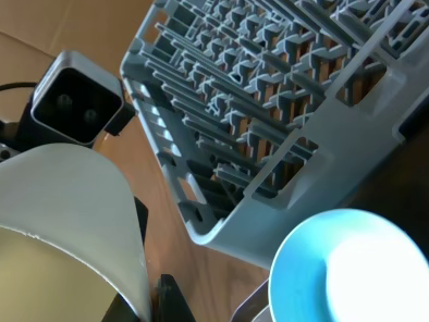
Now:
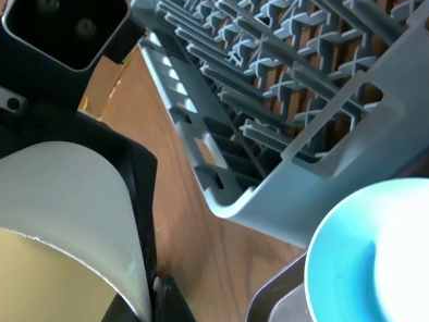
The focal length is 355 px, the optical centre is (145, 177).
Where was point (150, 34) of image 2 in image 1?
[141, 87]
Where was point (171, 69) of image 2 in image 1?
[159, 117]
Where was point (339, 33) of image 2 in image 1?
[293, 91]
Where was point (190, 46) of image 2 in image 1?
[173, 100]
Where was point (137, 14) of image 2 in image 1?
[128, 69]
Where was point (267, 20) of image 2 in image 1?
[238, 77]
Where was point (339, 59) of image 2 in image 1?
[295, 111]
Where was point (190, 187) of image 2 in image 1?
[177, 222]
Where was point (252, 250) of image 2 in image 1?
[231, 276]
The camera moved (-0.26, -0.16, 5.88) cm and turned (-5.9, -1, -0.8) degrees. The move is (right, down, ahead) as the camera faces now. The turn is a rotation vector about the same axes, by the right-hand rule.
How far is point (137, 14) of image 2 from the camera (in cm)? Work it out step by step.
Same point in image 1: (128, 69)
Lens distortion: small
Corrected for the turn = (128, 69) rotated by (5.9, 1, 0.8) degrees = (136, 28)
Disparity in y = 28 − 14 = 14 px
Pixels from centre = 28 − 177 = -149 px
Depth = (focal length × move down − pixels from centre × move ahead) ÷ disparity = (355 × (-0.16) − (-149) × 5.88) ÷ 14 = (-56.8 − (-876.12)) ÷ 14 = 819.32 ÷ 14 = 58.5 cm
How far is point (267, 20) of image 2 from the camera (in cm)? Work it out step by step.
Same point in image 1: (238, 77)
Lens distortion: small
Corrected for the turn = (238, 77) rotated by (5.9, 1, 0.8) degrees = (250, 37)
Disparity in x = 250 − 267 = -17 px
Pixels from centre = 250 − 145 = 105 px
Depth = (focal length × move right − pixels from centre × move ahead) ÷ disparity = (355 × (-0.26) − 105 × 5.88) ÷ (-17) = (-92.3 − 617.4) ÷ (-17) = -709.7 ÷ (-17) = 41.7 cm
